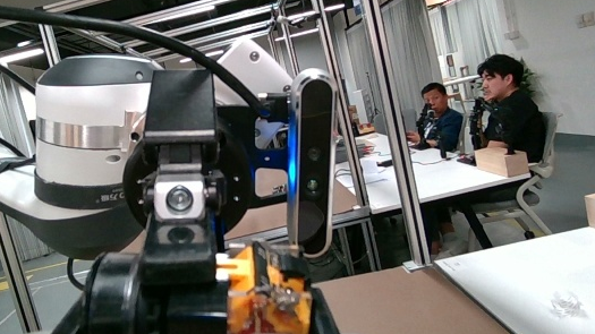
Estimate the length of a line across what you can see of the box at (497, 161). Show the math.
Actual span ~ 23.6 cm
Edge pixels: (476, 161), (527, 161)
Apparent span = 527 - 476 = 51 px
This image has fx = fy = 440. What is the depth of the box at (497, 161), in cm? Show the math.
Distance from the camera = focal length * actual span / apparent span = 440 * 23.6 / 51 = 203.6 cm
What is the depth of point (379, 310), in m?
1.073
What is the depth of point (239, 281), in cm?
12.8
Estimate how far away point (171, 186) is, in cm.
14.3
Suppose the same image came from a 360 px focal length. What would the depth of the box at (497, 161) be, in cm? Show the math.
Distance from the camera = focal length * actual span / apparent span = 360 * 23.6 / 51 = 166.6 cm
